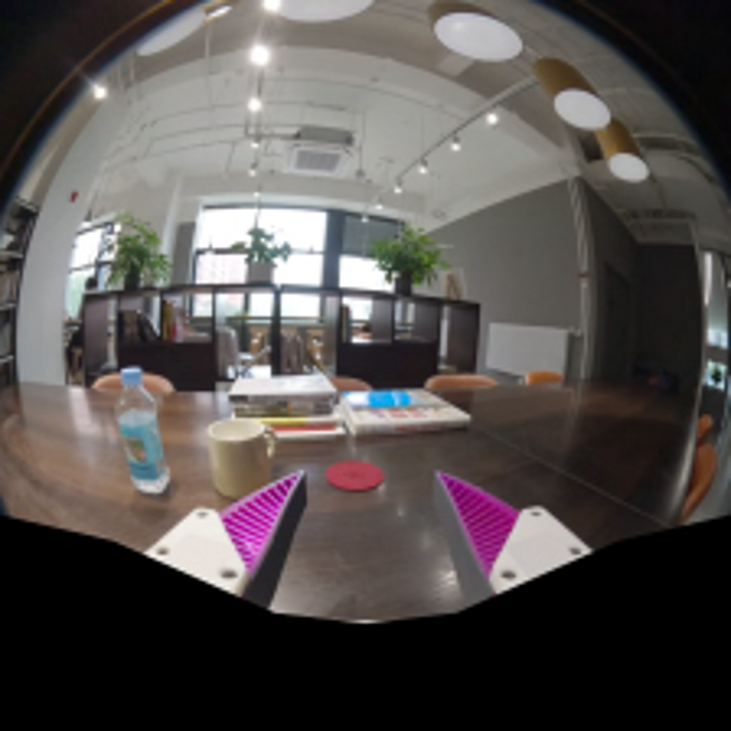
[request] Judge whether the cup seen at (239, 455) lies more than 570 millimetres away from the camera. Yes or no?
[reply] no
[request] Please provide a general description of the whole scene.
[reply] The photo shows an indoor room seen through a wide-angle lens, with a bottle, a mug, a red disc and stacks of books on a dark table. Two gripper fingers extend into view from the bottom. Behind the table are chairs, low dark shelves topped with potted plants, and bright windows.
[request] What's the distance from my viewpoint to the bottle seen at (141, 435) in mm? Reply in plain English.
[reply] The estimated depth of the bottle seen at (141, 435) from the camera is 271 millimetres.
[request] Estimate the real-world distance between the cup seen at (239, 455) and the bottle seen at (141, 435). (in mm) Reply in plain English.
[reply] distance from the cup seen at (239, 455) to the bottle seen at (141, 435) is roughly 141 millimetres
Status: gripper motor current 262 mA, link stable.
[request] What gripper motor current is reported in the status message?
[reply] 262 mA
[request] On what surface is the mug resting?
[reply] A dark brown table
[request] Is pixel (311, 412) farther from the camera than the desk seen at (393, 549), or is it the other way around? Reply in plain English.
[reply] As for pixel (311, 412) and the desk seen at (393, 549), the farther away is pixel (311, 412).
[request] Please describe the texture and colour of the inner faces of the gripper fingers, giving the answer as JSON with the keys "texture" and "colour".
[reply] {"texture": "ribbed", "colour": "magenta"}
